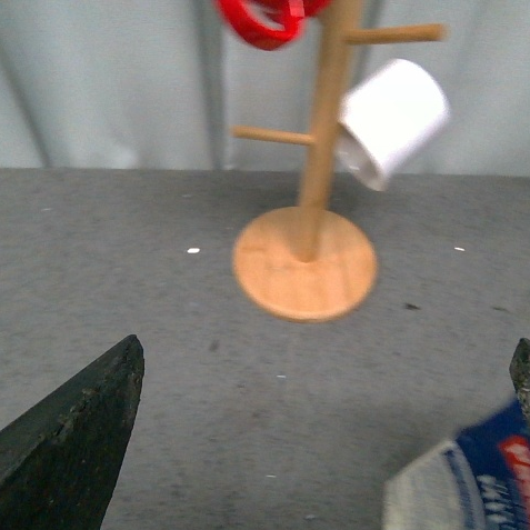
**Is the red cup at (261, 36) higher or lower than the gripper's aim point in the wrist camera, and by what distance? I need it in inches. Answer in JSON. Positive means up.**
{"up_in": 2.4}

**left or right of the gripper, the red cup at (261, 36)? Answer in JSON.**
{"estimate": "left"}

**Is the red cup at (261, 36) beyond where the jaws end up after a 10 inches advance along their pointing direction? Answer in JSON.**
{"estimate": false}

